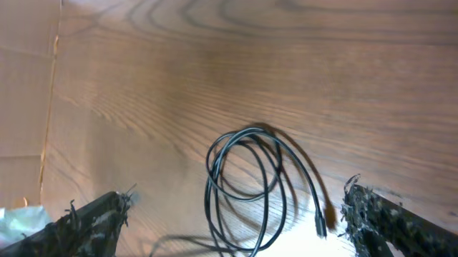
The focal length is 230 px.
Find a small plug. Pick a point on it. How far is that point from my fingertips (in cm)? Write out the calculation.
Where the fingertips would meet: pixel (226, 212), depth ≈ 9.5 cm
Small plug: pixel (320, 222), depth ≈ 25.6 cm
Ahead = object depth - fingertip depth = 25.6 - 9.5 = 16.1 cm
Right of the fingertips ≈ 10.4 cm
Down from the fingertips ≈ 7.1 cm
Total distance = sqrt(ahead^2 + right^2 + down^2) = sqrt(16.1^2 + 10.4^2 + 7.1^2) = 20.4 cm
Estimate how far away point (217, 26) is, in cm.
36.1
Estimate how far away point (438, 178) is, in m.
0.200
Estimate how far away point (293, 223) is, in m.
0.279
